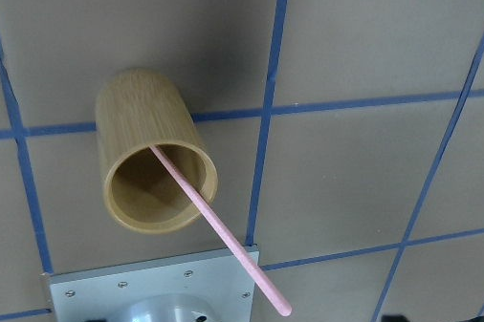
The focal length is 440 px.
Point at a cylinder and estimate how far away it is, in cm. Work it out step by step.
Position in the image: (142, 111)
Opposite edges: (101, 174), (195, 129)
Size in the image = sqrt((195 - 101)^2 + (174 - 129)^2) = 104 px
Actual size ≈ 7.5 cm
Distance from the camera = focal length * actual size / size in the image = 440 * 7.5 / 104 = 31.7 cm
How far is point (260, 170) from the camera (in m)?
0.493
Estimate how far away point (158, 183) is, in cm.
37.2
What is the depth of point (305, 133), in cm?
48.0
